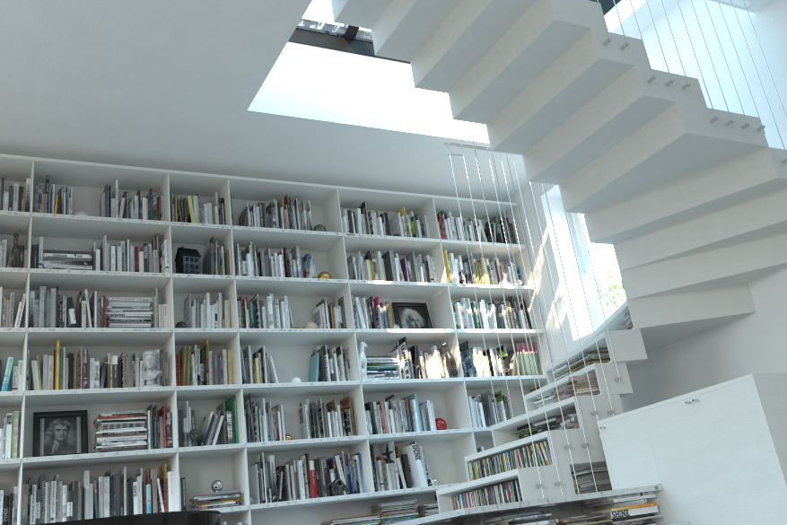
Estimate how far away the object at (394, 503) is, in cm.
542.6
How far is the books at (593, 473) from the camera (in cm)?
551.2
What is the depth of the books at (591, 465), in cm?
552.8
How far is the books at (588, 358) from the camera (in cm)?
498.8
